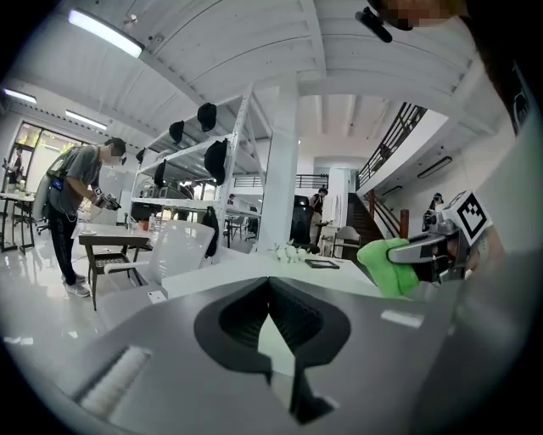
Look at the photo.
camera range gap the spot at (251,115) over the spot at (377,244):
0.761 meters
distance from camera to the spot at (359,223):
3.603 meters
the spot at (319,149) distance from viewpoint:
5.340 meters
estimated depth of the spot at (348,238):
2.294 meters
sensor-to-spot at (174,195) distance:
1.177 meters
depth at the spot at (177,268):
0.551 meters
